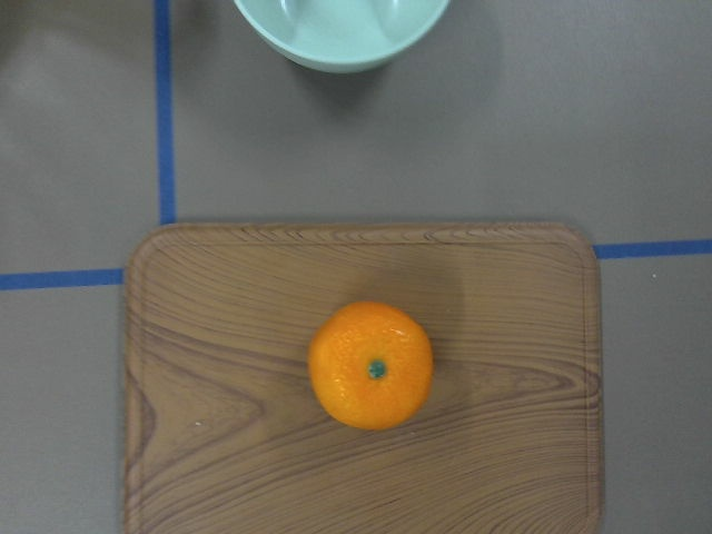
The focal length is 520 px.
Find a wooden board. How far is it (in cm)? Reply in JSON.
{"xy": [236, 450], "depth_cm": 31.7}
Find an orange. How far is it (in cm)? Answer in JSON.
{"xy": [369, 353], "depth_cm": 27.4}
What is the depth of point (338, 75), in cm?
34.3
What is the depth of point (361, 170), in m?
0.341
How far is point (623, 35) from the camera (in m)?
0.359
